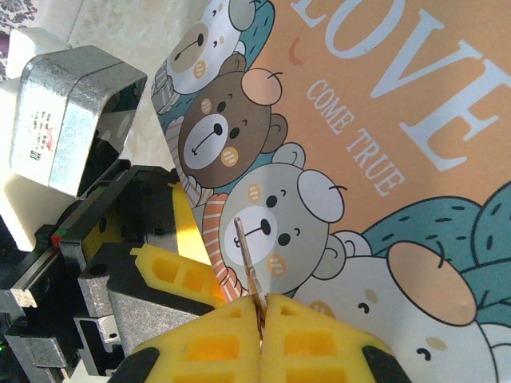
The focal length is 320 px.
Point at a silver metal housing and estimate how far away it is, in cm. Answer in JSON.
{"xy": [69, 112], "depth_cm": 8.7}
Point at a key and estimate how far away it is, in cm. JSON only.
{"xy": [246, 260], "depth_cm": 10.2}
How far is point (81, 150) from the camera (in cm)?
9.3
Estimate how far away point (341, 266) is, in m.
0.09
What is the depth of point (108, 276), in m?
0.11
